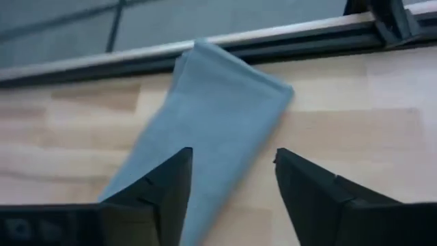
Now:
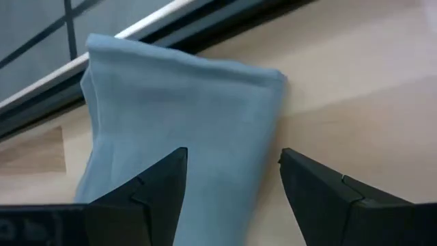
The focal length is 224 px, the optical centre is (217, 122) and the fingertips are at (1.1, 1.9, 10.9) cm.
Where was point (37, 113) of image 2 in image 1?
[132, 70]
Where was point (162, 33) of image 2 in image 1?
[238, 48]
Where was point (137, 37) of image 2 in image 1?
[224, 46]
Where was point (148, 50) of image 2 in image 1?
[227, 55]
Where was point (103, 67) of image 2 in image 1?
[197, 55]
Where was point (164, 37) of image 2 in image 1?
[238, 51]
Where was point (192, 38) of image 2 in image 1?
[253, 56]
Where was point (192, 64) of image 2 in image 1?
[248, 69]
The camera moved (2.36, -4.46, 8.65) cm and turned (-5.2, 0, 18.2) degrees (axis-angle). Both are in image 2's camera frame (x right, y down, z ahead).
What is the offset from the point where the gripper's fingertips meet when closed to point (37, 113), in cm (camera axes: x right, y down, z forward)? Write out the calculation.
Same point in image 1: (132, 70)
Lens distortion: small
Corrected for the turn = (132, 70) rotated by (5.2, 0, -18.2) degrees = (115, 79)
Disparity in x = 115 - 37 = 78 px
Pixels from centre = 115 - 217 = -102 px
Depth = (focal length * move right - pixels from centre * move ahead) / disparity = (224 * 2.36 - (-102) * 8.65) / 78 = (528.64 - (-882.3)) / 78 = 1410.94 / 78 = 18.1 cm
Right of the camera ≈ -14.8 cm
Down from the camera ≈ -0.7 cm
From the fingertips = (right, down, depth) - fingertips = (-14.8, -0.7, 18.1) - (1.1, 1.9, 10.9) = (-15.9, -2.6, 7.2) cm
Between the fingers? no
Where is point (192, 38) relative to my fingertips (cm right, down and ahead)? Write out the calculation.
Same point in image 1: (253, 56)
Lens distortion: small
Corrected for the turn = (253, 56) rotated by (5.2, 0, -18.2) degrees = (228, 25)
Disparity in x = 228 - 192 = 36 px
Pixels from centre = 228 - 217 = 11 px
Depth = (focal length * move right - pixels from centre * move ahead) / disparity = (224 * 2.36 - 11 * 8.65) / 36 = (528.64 - 95.15) / 36 = 433.49 / 36 = 12.0 cm
Right of the camera = (x - centre x) * depth / focal length = (192 - 217) * 12.0 / 224 = -1.3 cm
Down from the camera = (y - centre y) * depth / focal length = (38 - 122) * 12.0 / 224 = -4.5 cm
From the fingertips = (right, down, depth) - fingertips = (-1.3, -4.5, 12.0) - (1.1, 1.9, 10.9) = (-2.4, -6.4, 1.1) cm
Between the fingers? no
